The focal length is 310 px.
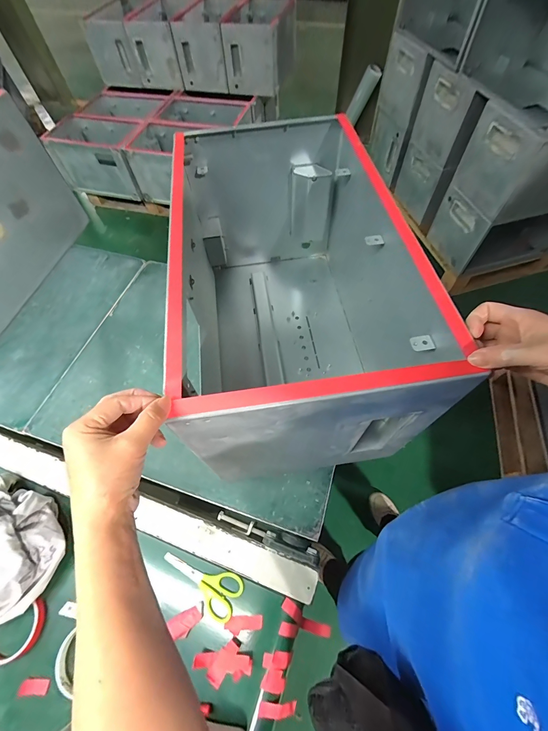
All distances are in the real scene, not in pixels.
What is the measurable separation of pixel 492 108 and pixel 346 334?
3.934 ft

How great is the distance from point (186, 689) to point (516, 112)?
1.70 m

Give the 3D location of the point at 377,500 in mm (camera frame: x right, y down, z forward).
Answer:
(383, 499, 1141)

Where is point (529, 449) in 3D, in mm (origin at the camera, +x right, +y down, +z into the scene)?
(948, 314, 1143)

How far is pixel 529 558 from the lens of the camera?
0.20 meters

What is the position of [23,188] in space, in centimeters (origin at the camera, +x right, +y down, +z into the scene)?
(-59.0, -41.9, 72.7)

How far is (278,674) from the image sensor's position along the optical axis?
0.42 metres

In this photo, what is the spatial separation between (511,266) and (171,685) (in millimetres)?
2004

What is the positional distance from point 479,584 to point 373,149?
2303 millimetres

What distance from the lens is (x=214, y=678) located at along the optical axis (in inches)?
16.27

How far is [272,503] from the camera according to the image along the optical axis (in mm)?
521

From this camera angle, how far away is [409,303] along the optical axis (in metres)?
0.42

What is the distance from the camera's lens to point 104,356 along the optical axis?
27.06 inches

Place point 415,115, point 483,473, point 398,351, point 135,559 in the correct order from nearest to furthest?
point 135,559 < point 398,351 < point 483,473 < point 415,115

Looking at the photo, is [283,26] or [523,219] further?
[283,26]

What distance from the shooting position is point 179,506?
52.3 cm

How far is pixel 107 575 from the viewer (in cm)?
19.5

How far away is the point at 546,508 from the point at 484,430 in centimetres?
113.3

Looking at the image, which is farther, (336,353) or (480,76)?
(480,76)

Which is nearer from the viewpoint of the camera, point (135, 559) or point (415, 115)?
point (135, 559)

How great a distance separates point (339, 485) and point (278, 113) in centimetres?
253.3

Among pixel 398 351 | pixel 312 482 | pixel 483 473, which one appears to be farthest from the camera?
pixel 483 473

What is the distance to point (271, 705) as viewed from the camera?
409 mm
